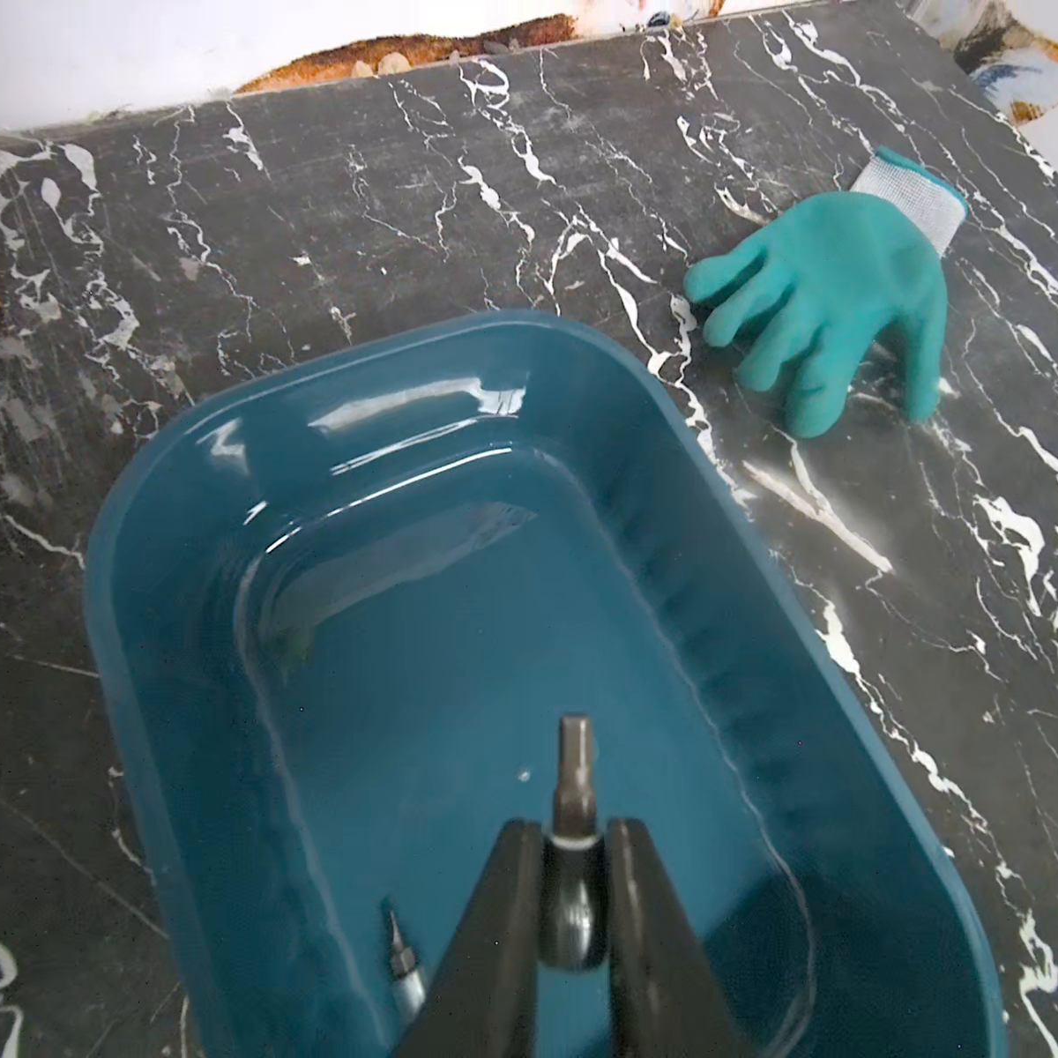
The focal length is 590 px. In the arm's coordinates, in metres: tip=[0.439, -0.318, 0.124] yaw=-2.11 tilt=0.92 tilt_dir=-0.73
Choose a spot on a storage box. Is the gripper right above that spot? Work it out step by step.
Storage box: at (336, 431)
Where the gripper would land: (579, 850)
Error right in the picture: about -0.062 m
Error up in the picture: about 0.108 m
Picture right, in the arm's axes = (cos(yaw), sin(yaw)) = (cos(-2.11), sin(-2.11)) = (-0.513, -0.858)
Picture up, in the arm's axes = (-sin(yaw), cos(yaw)) = (0.858, -0.513)
Move = error right * picture right + error up * picture up = -0.062 * (-0.513, -0.858) + 0.108 * (0.858, -0.513) = (0.124, -0.002) m
Goal = tip + move = (0.439, -0.318) + (0.124, -0.002) = (0.563, -0.320) m
Length of the move = sqrt(0.124^2 + (-0.002)^2) = 0.124 m
Lined up (within 0.02 m)? 0.124 >= 0.02, so no
